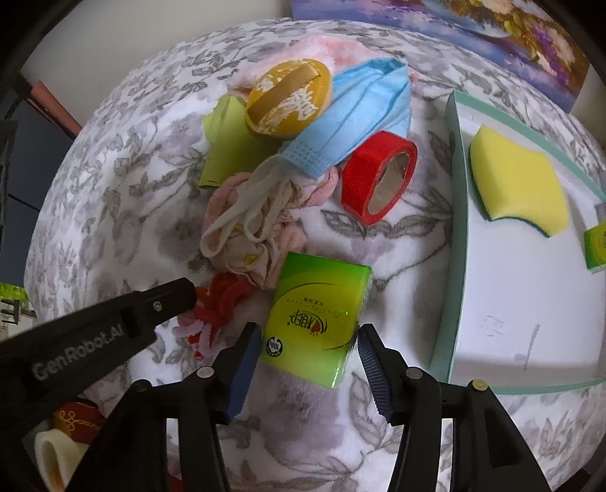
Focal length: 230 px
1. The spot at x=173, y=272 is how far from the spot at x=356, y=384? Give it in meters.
0.150 m
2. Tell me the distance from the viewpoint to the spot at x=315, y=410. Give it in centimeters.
12.3 cm
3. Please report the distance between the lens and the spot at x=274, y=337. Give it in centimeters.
11.5 cm
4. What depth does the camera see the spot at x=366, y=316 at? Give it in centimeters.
13.3 cm
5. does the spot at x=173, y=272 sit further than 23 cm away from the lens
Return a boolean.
false
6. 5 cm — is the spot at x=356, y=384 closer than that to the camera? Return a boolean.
false
